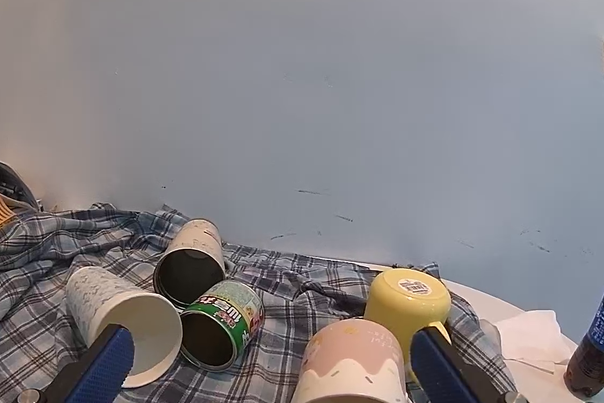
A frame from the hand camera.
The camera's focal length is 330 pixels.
If you cut the picture in two and binned the half with the yellow mug seen at (410, 301), which half, left or right, did you bin? Answer in JSON.
Answer:
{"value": "right"}
Relative to the yellow mug seen at (410, 301), is the camera's pointing error a leftward one? Answer in JSON.
Answer:
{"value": "yes"}
If one sentence says the beige tumbler is not left of centre and another says the beige tumbler is not right of centre, which sentence is wrong, the second or the first? Answer in JSON.
Answer:
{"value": "the first"}
Does a push to the right in the image carry the beige tumbler away from or toward the pink-and-white mug seen at (351, 397)? Answer in JSON.
Answer:
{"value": "toward"}
Viewed upside down, would the pink-and-white mug seen at (351, 397) look lower in the photo than the beige tumbler? Answer in JSON.
Answer:
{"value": "no"}
